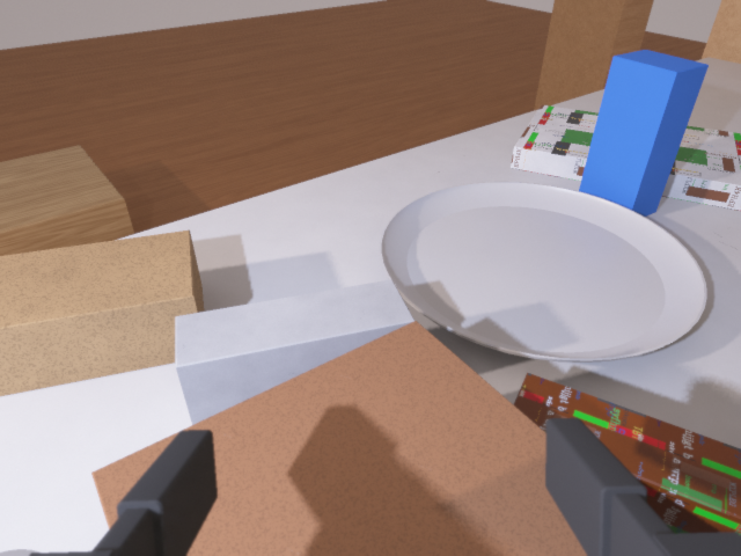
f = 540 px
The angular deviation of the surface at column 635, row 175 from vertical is 0°.
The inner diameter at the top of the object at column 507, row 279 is 26.3 centimeters.
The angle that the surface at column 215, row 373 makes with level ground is 90°.
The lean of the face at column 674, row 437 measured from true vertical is 90°.
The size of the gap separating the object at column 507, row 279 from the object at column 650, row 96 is 0.9 centimeters.
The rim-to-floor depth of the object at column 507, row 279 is 1.6 centimeters.
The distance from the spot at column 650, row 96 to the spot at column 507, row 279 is 21.1 centimeters.
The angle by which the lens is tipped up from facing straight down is 54°.
